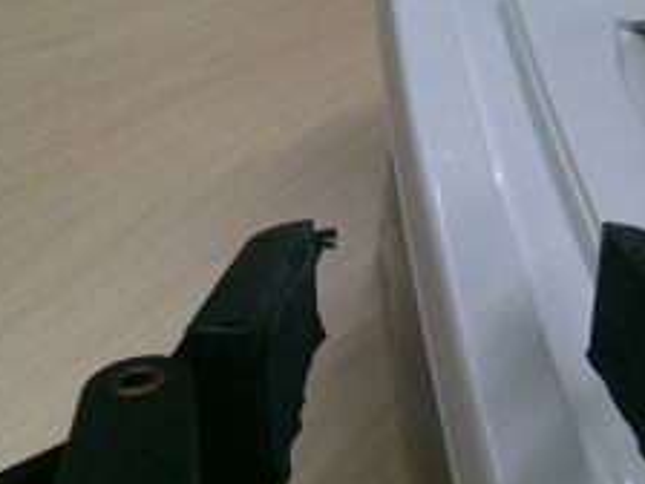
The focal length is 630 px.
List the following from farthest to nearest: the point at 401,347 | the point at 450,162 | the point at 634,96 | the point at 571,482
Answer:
the point at 401,347, the point at 634,96, the point at 450,162, the point at 571,482

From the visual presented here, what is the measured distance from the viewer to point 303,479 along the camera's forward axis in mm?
219

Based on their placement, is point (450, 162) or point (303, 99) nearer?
point (450, 162)

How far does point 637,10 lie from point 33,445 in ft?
0.826

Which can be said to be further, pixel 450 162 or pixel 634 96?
pixel 634 96

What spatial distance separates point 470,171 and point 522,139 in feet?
0.103

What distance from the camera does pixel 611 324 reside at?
0.293 feet

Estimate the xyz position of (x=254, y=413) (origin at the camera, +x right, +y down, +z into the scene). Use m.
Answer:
(-0.008, 0.020, 0.076)

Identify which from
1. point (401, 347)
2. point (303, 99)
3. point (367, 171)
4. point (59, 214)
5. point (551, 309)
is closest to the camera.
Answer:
point (551, 309)

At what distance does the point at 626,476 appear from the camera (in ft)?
0.299

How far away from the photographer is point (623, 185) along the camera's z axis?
154mm

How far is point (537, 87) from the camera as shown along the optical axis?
0.550 ft

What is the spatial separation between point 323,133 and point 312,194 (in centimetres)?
4.2

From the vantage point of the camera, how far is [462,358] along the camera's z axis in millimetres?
99

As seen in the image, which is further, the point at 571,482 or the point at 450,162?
the point at 450,162

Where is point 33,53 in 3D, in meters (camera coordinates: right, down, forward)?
(-0.146, -0.097, 0.338)

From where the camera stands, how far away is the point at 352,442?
0.227 metres

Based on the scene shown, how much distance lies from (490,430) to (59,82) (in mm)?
302

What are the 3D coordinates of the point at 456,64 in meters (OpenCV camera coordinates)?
(0.036, -0.048, 0.165)

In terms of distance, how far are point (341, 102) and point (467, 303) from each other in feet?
0.807

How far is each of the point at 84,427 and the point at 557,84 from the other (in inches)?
6.01

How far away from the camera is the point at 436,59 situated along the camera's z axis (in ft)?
0.539

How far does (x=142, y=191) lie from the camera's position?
11.40 inches
